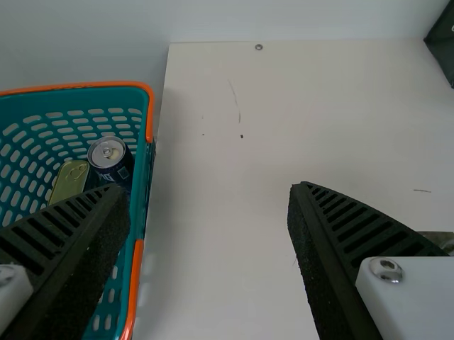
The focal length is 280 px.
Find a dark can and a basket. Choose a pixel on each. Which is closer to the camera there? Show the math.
Dark can: at (109, 156), depth ≈ 39.2 cm
Basket: at (51, 124), depth ≈ 46.9 cm
Compare the depths: 39.2 < 46.9
Closer to the camera: dark can
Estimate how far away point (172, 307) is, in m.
0.306
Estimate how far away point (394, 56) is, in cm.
50.0
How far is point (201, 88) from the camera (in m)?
0.469
